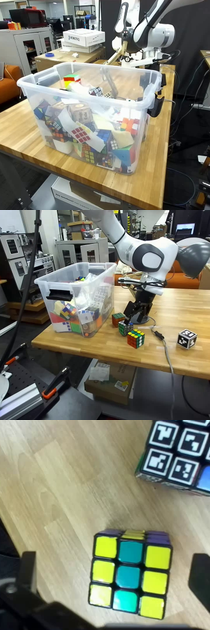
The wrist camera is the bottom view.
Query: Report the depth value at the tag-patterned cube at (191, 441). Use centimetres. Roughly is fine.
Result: 18 cm
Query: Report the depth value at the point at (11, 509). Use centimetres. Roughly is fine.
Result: 27 cm
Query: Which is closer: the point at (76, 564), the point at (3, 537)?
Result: the point at (76, 564)
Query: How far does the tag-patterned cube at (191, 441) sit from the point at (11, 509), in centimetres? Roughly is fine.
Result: 17 cm
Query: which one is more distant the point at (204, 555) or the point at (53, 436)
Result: the point at (53, 436)
